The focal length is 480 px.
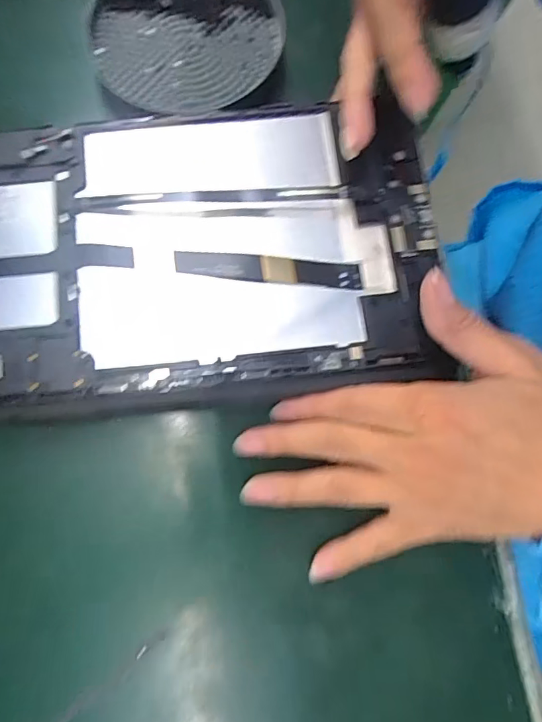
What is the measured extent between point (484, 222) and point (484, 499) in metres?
0.330

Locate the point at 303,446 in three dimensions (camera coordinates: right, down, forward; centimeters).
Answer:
(1.5, 4.2, 23.9)

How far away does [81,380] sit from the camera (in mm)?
223

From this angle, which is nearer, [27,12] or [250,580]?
[250,580]

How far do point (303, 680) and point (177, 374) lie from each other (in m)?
0.155

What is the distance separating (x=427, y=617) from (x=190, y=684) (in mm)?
117

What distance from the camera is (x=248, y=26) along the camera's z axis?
0.299 meters

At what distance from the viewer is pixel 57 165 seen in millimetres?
247

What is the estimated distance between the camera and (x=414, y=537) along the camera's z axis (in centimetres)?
23.2

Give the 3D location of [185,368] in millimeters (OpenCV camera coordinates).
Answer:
(-42, 4, 231)

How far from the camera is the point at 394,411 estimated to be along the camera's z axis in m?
0.220

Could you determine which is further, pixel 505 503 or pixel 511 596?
pixel 511 596

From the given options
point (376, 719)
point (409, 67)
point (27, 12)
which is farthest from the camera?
point (27, 12)

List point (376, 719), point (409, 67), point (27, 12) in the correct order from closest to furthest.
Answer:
point (409, 67)
point (376, 719)
point (27, 12)

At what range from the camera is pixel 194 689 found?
0.223 meters

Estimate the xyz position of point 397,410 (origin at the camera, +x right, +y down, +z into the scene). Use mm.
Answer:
(55, 22, 219)

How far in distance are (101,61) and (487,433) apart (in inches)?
11.30

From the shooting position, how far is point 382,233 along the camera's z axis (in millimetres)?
256

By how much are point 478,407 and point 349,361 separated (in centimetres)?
5.9

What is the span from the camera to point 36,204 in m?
0.243

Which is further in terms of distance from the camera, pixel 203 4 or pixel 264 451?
pixel 203 4

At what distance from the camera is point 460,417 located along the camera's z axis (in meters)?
0.208

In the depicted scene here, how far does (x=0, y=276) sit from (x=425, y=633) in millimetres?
271
